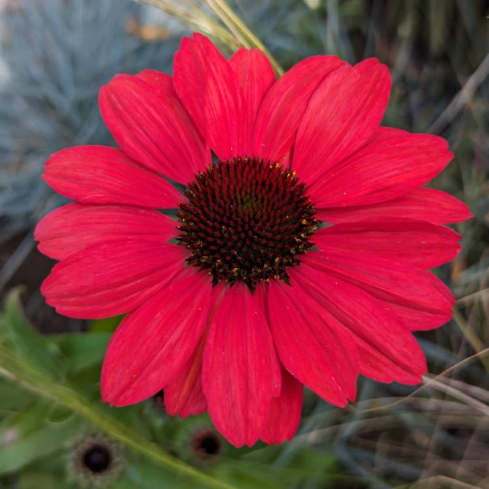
Using depth, how far is the red petal seen at column 240, row 366 from the red coneflower flower seen at column 251, row 236?
3 centimetres
I'm about to grab the red coneflower flower seen at column 251, row 236. How wide is it?
9 centimetres
Estimate the actual length of the red petal seen at column 240, row 366.
3 centimetres
Would the spiky disc floret seen at column 246, row 222 make it through a 2 centimetres-wide passage?
no
Wider than 3 centimetres? I mean the red petal seen at column 240, row 366.
no
